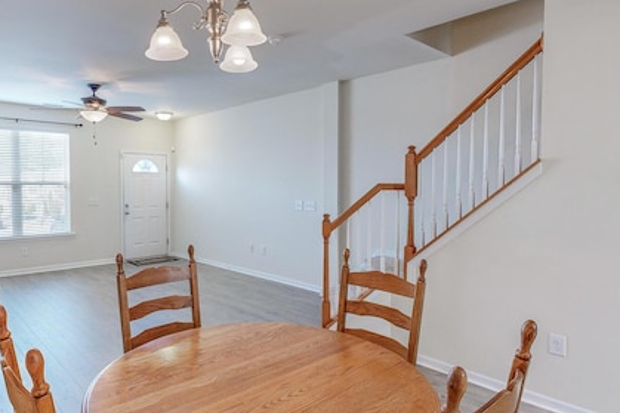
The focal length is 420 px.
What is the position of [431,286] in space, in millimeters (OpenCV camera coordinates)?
(885, 598, 3355)

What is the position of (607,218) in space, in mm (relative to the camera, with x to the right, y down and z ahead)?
(1665, 62, 2668)

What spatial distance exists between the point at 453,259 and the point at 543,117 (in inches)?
43.3

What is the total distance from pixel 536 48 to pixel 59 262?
6654mm

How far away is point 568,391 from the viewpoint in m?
2.81

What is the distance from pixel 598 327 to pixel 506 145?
5.50 ft

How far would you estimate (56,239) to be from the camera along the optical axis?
20.4ft

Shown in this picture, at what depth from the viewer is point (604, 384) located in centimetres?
270

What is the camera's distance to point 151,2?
2.65 metres

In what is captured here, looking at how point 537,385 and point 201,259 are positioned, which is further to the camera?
point 201,259

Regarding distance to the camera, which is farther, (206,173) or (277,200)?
(206,173)

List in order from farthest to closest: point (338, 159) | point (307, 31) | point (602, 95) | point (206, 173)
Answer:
point (206, 173) → point (338, 159) → point (307, 31) → point (602, 95)

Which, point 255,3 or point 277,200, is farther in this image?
point 277,200

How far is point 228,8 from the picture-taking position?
2.78 metres

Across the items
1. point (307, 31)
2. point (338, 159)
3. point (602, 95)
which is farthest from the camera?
point (338, 159)

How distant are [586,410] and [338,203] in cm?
302

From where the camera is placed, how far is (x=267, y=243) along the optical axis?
615 cm

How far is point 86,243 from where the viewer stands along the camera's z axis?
6.55m

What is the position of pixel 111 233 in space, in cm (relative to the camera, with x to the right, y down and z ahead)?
(-342, 46, 685)

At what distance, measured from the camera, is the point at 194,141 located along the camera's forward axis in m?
7.27

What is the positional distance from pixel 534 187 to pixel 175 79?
366 centimetres

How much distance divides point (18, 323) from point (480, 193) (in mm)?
4559

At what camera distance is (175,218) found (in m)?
7.78
